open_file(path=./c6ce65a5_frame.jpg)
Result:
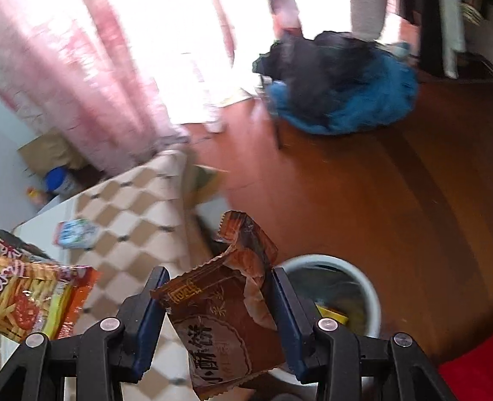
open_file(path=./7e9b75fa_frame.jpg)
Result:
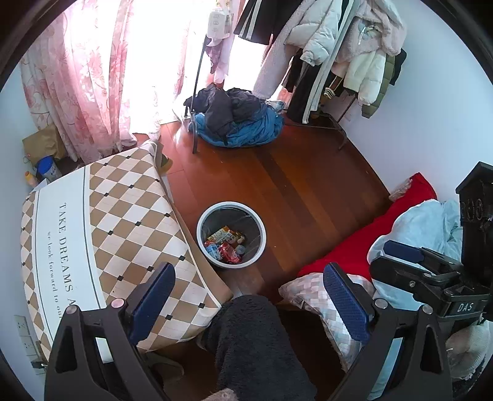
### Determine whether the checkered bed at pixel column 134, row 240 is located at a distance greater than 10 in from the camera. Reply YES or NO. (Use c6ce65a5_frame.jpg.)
YES.

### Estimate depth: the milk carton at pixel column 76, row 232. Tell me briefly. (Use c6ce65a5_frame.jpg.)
The camera is 15.7 in from the milk carton at pixel column 76, row 232.

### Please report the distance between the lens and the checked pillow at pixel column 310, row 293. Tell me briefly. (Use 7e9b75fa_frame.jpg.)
Approximately 20.0 in.

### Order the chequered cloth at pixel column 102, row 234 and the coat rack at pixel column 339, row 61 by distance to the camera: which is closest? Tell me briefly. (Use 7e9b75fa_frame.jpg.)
Pretty sure it's the chequered cloth.

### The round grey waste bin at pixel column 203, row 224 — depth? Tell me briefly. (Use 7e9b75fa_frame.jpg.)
25.8 in, roughly.

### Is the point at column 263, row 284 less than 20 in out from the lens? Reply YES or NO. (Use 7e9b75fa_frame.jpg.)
NO.

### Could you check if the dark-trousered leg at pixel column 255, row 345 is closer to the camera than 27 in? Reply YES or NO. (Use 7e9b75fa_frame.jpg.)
YES.

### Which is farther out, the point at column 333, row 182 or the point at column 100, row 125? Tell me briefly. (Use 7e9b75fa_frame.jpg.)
The farther one is the point at column 333, row 182.

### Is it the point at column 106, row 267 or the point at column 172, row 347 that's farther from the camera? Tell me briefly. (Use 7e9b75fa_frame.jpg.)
The point at column 172, row 347 lies farther out.

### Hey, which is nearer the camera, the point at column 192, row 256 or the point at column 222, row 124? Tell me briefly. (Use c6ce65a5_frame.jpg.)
The point at column 192, row 256, by the look of it.

